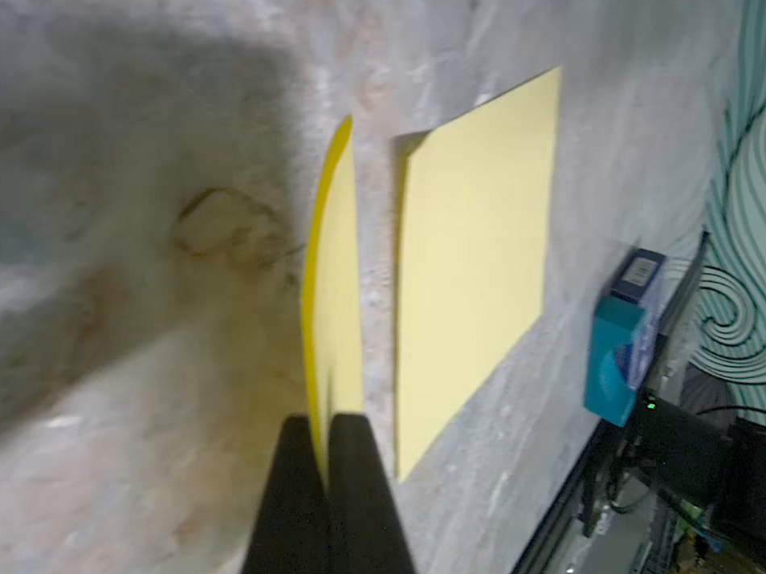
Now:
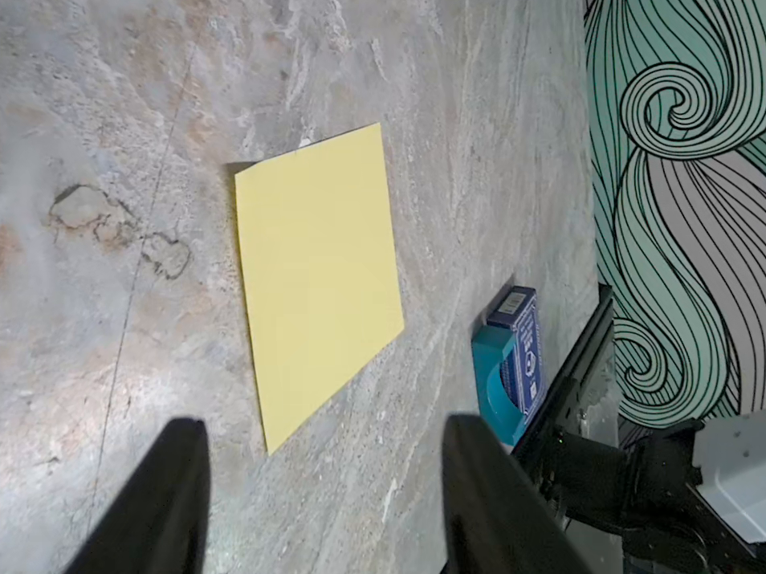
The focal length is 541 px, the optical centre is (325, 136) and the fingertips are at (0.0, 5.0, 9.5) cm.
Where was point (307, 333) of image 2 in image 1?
[451, 338]
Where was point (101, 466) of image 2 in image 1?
[224, 548]
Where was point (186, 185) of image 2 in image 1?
[346, 173]
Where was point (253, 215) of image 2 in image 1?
[418, 202]
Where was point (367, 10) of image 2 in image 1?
out of view
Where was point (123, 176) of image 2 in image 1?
[270, 169]
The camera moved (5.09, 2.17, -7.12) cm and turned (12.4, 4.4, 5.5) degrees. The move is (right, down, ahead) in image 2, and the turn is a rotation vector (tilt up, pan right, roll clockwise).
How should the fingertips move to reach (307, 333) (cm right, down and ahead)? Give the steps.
Match in image 1: (451, 338)
Lens distortion: small
With the camera's turn undone = (451, 338) rotated by (-12.4, -4.4, -5.5) degrees = (446, 467)
Parallax in x = 446 - 307 = 139 px
Pixels from centre = 446 - 325 = 121 px
Depth = (focal length * move right - pixels from centre * move ahead) / parallax = (541 * 5.09 - 121 * (-7.12)) / 139 = (2753.69 - (-861.52)) / 139 = 3615.21 / 139 = 26.0 cm
Right of the camera ≈ -0.9 cm
Down from the camera ≈ 8.9 cm
Offset = (right, down, depth) - fingertips = (-0.9, 8.9, 26.0) - (0.0, 5.0, 9.5) = (-0.9, 3.9, 16.5) cm
Between the fingers? no
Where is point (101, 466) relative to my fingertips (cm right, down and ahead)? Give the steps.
Match in image 1: (224, 548)
Lens distortion: small
With the camera's turn undone = (224, 548) rotated by (-12.4, -4.4, -5.5) degrees = (208, 797)
Parallax in y = 797 - 466 = 331 px
Pixels from centre = 797 - 136 = 661 px
Depth = (focal length * move down - pixels from centre * move ahead) / parallax = (541 * 2.17 - 661 * (-7.12)) / 331 = (1173.97 - (-4706.32)) / 331 = 5880.29 / 331 = 17.8 cm
Right of the camera ≈ -7.4 cm
Down from the camera ≈ 10.2 cm
Offset = (right, down, depth) - fingertips = (-7.4, 10.2, 17.8) - (0.0, 5.0, 9.5) = (-7.4, 5.2, 8.3) cm
Between the fingers? no
